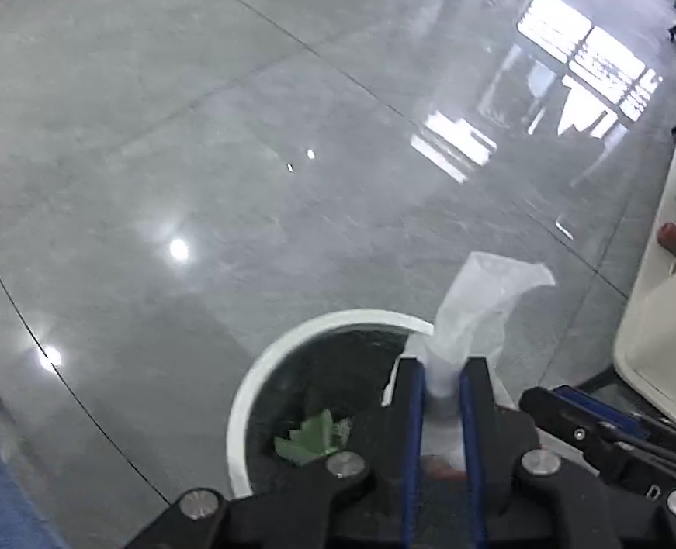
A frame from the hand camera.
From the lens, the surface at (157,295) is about 65.7cm away.
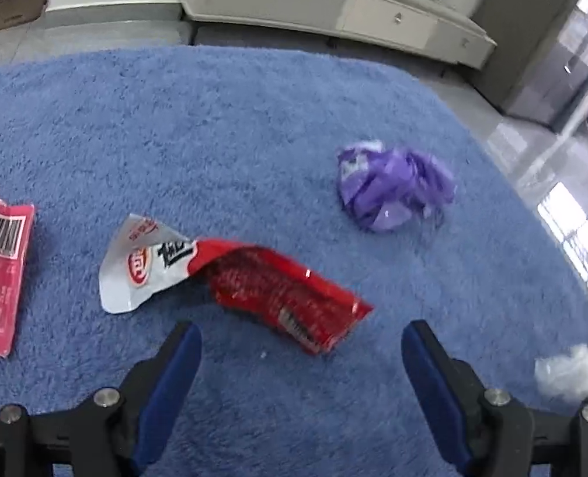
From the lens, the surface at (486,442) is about 6.2cm away.
